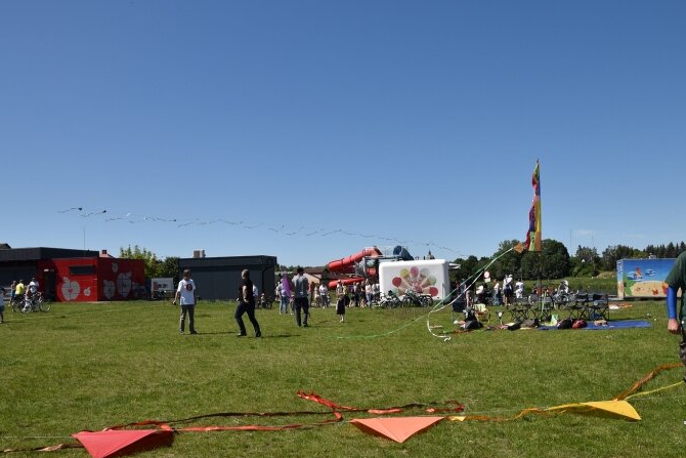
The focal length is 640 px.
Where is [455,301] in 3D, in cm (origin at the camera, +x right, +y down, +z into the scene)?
(374, 243, 2131)

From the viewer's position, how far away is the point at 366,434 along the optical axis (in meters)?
5.77

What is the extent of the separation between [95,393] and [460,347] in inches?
268

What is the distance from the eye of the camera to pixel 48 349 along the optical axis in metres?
13.3

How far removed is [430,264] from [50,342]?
21.5m

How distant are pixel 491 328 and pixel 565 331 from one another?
7.08ft

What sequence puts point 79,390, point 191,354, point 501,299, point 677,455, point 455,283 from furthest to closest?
point 455,283, point 501,299, point 191,354, point 79,390, point 677,455

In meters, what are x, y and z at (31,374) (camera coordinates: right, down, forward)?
(-4.68, 2.19, 9.78)

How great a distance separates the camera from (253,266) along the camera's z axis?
131ft

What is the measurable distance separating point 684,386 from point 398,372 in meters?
3.74

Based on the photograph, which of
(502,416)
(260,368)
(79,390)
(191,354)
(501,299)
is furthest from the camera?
(501,299)

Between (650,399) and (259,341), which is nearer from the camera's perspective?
(650,399)

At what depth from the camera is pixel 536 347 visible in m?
11.9

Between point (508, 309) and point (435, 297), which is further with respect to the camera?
point (435, 297)

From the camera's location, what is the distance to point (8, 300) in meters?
38.0

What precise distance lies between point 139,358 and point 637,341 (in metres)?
9.36

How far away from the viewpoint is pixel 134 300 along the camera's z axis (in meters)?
45.9

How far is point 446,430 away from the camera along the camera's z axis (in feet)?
19.1

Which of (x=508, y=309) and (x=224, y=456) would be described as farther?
(x=508, y=309)

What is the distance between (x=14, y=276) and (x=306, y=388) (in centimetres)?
4344

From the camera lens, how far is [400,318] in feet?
74.9

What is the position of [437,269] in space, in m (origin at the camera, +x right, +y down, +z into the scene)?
(4.89, 2.12, 33.00)

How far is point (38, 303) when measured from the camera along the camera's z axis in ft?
102
